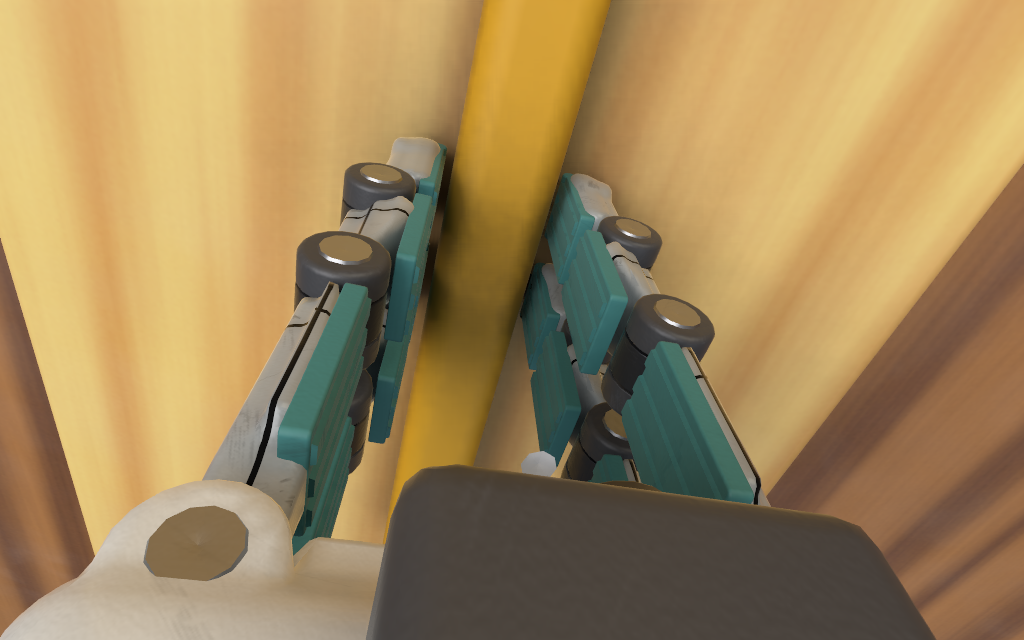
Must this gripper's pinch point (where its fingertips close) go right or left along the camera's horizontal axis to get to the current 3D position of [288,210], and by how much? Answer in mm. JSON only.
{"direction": "left", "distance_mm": 58}

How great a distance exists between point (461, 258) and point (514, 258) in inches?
0.53

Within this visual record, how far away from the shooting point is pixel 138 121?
154 mm

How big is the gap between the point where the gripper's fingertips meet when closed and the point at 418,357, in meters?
0.041

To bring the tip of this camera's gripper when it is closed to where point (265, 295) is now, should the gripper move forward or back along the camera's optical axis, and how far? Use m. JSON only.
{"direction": "forward", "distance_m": 0.035}

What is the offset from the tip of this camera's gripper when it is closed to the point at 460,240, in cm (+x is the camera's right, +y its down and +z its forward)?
(-0.7, -0.8, -0.4)

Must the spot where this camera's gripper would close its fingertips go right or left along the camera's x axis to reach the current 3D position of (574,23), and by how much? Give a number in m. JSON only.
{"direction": "right", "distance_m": 0.019}

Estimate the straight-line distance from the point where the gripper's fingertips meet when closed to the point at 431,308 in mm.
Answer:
22

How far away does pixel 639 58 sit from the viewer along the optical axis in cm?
14.0

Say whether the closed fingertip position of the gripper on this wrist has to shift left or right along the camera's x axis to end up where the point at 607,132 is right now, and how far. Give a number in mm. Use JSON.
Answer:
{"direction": "right", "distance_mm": 31}

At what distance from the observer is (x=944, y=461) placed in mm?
253

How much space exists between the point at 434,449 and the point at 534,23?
5.01 inches

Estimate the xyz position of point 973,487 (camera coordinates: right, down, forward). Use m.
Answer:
(0.207, 0.075, 0.261)

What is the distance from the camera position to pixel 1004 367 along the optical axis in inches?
8.77

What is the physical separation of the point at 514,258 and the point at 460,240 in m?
0.015

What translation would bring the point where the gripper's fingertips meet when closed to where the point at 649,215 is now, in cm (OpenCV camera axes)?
(4.5, -1.7, 1.3)

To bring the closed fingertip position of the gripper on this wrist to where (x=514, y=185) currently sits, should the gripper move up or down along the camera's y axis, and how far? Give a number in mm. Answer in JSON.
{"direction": "up", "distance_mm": 20}

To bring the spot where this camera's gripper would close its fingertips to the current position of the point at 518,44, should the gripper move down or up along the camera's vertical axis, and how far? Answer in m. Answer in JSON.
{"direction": "up", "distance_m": 0.044}

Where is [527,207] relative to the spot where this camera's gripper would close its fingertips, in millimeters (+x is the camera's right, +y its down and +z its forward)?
(10, -15, -9)

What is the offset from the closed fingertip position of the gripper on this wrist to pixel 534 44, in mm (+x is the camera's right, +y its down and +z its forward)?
(11, -44, -30)
